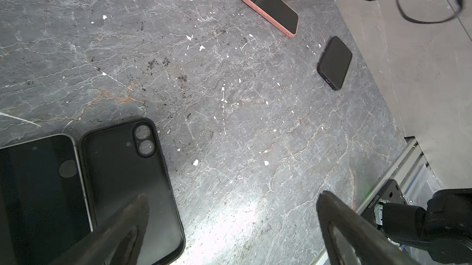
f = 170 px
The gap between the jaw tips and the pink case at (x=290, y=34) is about 15.0 inches.
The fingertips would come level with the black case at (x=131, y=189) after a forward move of 2.7 inches.
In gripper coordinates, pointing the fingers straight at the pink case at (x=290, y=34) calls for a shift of 5.0 inches right and 1.9 inches up.
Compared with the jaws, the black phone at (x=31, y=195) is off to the left.
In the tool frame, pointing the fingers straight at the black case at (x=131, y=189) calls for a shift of 4.4 inches left and 2.9 inches down.
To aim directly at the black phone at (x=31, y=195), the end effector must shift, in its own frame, down.
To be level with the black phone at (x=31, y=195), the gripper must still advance 1.8 inches.
